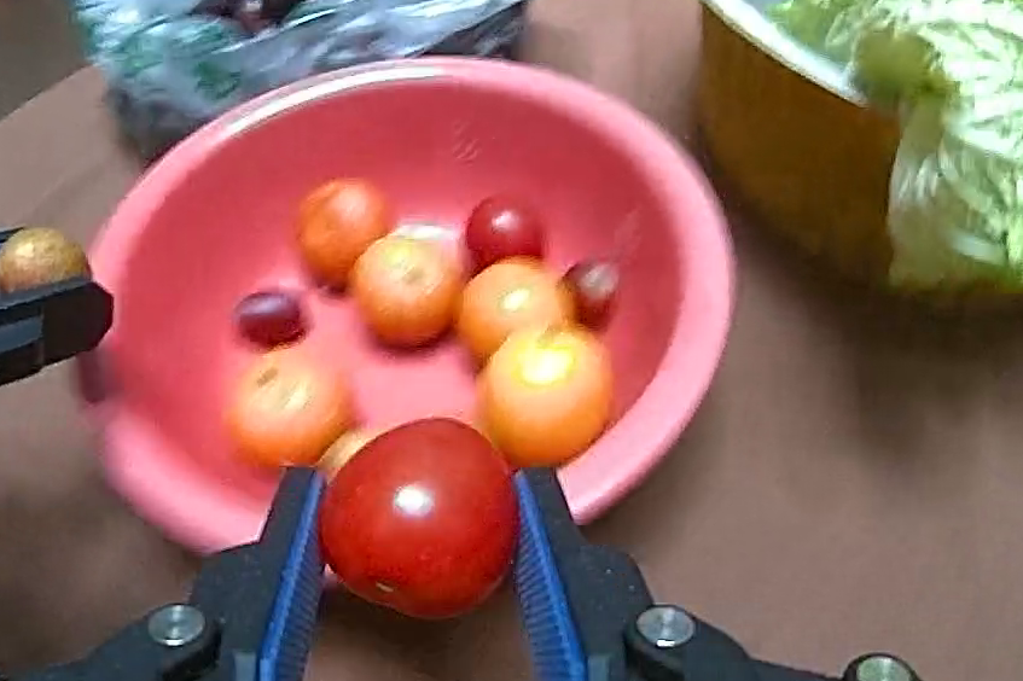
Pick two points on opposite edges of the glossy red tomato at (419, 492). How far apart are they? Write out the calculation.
Physical span ≈ 3.1 cm
Edges: (419, 420), (419, 617)
Apparent span = 617 - 420 = 197 px
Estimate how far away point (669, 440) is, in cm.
16.3
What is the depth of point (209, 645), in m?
0.075
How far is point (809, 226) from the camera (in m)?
0.252
